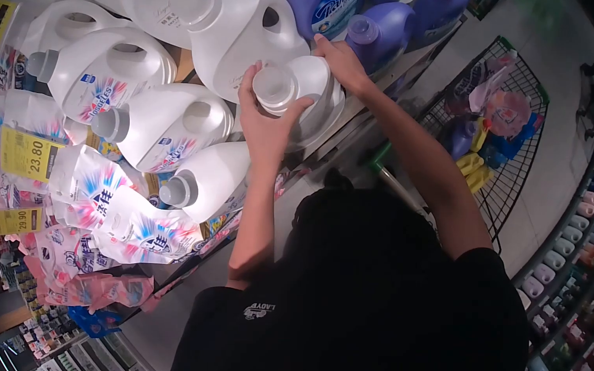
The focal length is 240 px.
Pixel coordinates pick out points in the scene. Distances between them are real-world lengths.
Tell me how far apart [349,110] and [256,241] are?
43.5 cm

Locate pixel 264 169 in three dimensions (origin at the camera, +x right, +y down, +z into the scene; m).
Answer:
(-0.050, -0.025, 0.366)

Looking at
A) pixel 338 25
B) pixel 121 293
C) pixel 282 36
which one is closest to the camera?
pixel 282 36

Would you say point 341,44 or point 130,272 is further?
point 130,272

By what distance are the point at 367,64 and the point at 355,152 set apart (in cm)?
103.6

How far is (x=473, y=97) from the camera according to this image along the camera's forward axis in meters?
0.585

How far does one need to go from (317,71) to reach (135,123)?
0.331m

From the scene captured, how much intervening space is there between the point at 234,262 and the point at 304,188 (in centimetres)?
104.3

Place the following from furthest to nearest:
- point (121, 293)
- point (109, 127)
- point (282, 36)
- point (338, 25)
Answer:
point (121, 293)
point (338, 25)
point (282, 36)
point (109, 127)

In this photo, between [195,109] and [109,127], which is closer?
[109,127]

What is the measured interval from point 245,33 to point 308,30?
0.650 ft

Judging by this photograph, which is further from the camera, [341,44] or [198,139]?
[198,139]

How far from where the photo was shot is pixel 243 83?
33.9 centimetres

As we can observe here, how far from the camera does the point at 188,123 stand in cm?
47.6

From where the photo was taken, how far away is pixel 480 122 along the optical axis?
70.8 cm

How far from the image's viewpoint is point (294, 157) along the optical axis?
0.661 metres

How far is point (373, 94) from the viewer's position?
0.361 meters

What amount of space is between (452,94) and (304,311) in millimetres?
1630

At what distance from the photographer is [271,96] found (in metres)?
0.325

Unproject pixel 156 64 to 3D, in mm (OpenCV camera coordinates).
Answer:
(-294, -259, 398)

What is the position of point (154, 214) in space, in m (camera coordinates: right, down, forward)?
(-0.325, 0.067, 0.478)

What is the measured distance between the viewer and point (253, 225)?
39.9 centimetres

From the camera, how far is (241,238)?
1.337 ft
